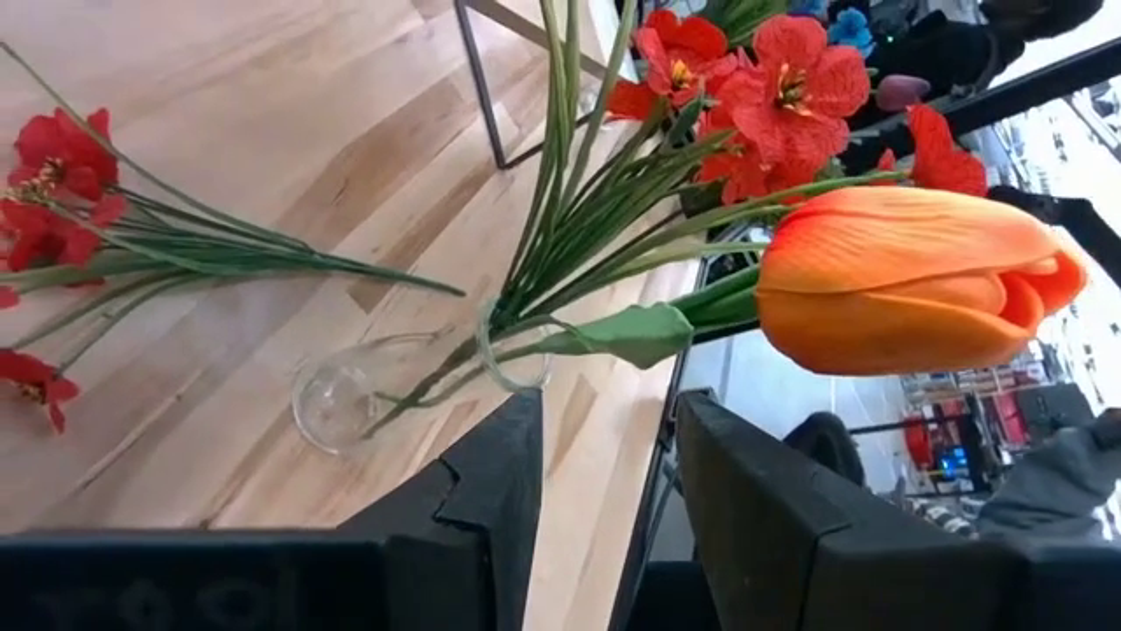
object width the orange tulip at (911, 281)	2.9 cm
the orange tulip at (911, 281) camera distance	7.9 cm
